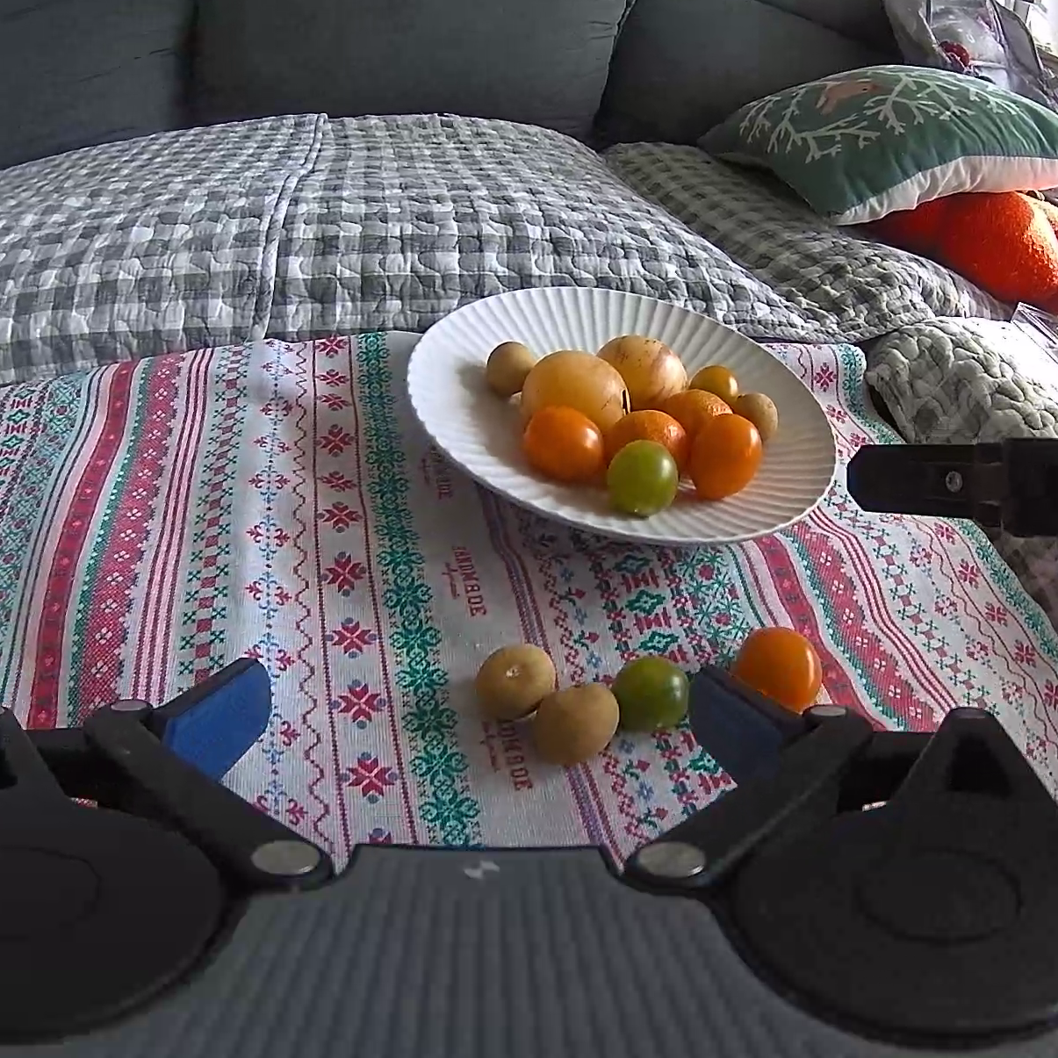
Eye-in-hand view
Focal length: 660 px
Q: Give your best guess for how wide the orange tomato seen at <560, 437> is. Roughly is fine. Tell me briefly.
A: About 3 centimetres, judging by the image.
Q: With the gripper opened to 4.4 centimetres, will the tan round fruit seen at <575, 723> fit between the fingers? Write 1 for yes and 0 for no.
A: 1
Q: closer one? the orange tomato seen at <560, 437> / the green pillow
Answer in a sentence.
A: That would be the orange tomato.
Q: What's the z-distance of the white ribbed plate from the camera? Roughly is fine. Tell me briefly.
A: Estimated at 29 centimetres.
